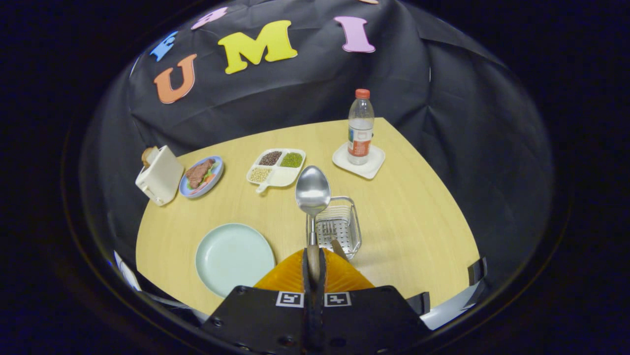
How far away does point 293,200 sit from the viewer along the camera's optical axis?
37.4 cm

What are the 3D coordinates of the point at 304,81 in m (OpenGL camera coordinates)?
(-0.069, 0.550, -0.608)

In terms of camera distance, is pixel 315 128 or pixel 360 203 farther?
pixel 315 128

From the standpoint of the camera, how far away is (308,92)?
65.9cm

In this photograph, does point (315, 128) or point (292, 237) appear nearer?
point (292, 237)

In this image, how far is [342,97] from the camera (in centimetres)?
70.2

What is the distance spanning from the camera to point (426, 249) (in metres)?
0.236

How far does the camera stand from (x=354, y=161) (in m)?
0.431

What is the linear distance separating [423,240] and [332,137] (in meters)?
0.477

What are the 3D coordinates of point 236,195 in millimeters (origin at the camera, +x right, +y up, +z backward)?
(-235, -45, -403)

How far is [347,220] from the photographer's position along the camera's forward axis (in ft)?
1.018

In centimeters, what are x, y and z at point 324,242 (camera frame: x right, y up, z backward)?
(0.9, -13.1, -28.0)

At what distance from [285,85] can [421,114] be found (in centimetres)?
78.9

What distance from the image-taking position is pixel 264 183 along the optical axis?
40.6 cm

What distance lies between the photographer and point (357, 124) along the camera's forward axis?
0.342m

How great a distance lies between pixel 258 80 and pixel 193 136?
517 mm

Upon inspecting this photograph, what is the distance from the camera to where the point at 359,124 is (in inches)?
13.32

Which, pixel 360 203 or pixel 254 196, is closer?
pixel 360 203

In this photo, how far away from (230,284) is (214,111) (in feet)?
2.796

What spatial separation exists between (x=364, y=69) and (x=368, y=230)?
82.2 centimetres

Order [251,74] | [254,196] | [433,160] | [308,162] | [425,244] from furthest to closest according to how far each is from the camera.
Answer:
1. [433,160]
2. [251,74]
3. [308,162]
4. [254,196]
5. [425,244]

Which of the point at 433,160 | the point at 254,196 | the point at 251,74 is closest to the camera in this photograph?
the point at 254,196

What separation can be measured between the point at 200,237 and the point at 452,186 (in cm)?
115.9
